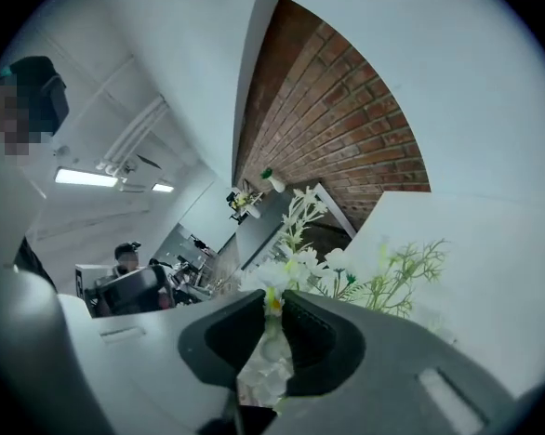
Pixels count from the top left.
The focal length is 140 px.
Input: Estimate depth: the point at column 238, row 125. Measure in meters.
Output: Roughly 0.91 meters from the viewpoint.
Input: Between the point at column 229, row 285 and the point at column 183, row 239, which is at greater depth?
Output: Farther: the point at column 183, row 239
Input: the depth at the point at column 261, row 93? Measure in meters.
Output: It's 0.60 meters away.
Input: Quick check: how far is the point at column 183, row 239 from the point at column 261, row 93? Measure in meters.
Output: approx 5.61 meters
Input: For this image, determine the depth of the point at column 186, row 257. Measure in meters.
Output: About 5.03 meters from the camera.
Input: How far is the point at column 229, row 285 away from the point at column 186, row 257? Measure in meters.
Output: Close to 3.35 meters.
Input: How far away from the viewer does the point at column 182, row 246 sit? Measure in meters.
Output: Estimated at 4.92 meters.
